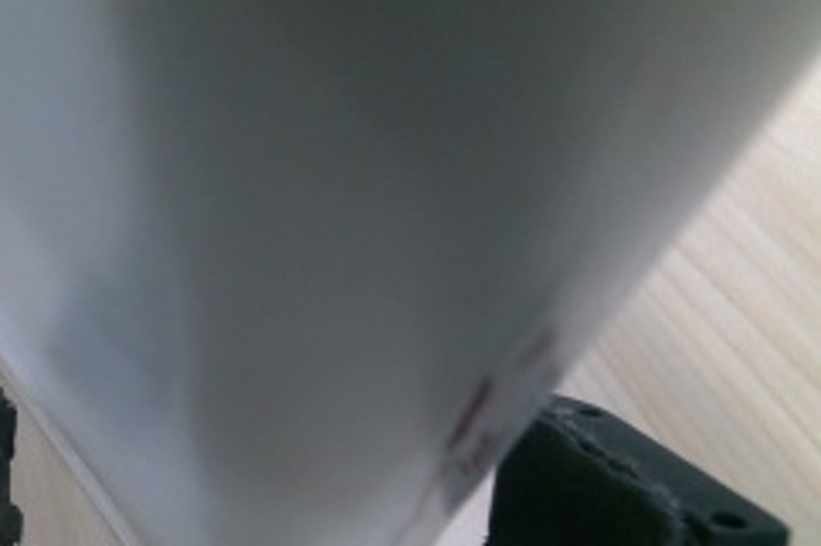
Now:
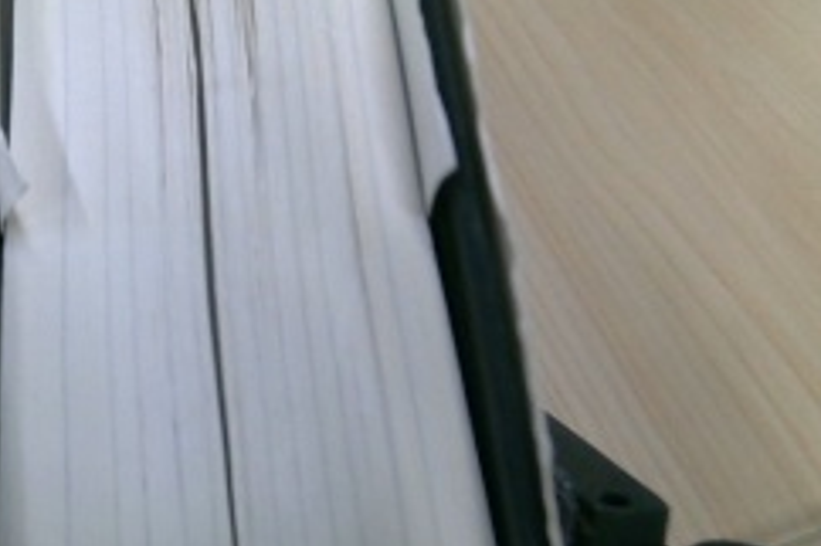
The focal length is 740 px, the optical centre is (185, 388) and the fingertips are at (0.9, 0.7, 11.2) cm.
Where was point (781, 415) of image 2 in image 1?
[813, 440]
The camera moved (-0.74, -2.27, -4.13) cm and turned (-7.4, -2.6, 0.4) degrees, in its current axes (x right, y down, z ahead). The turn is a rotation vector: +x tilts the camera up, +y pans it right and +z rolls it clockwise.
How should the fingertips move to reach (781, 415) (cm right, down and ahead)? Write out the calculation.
In image 1: (813, 440)
Lens distortion: small
With the camera's turn undone = (813, 440) rotated by (7.4, 2.6, -0.4) degrees = (873, 340)
Disparity in x = 873 - 781 = 92 px
Pixels from centre = 873 - 185 = 688 px
Depth = (focal length * move right - pixels from centre * move ahead) / disparity = (740 * (-0.74) - 688 * (-4.13)) / 92 = (-547.6 - (-2841.44)) / 92 = 2293.84 / 92 = 24.9 cm
Right of the camera: about 20.3 cm
Down from the camera: about 0.9 cm
From the fingertips = (right, down, depth) - fingertips = (20.3, 0.9, 24.9) - (0.9, 0.7, 11.2) = (19.4, 0.2, 13.7) cm
Is that point where the fingertips would close? no
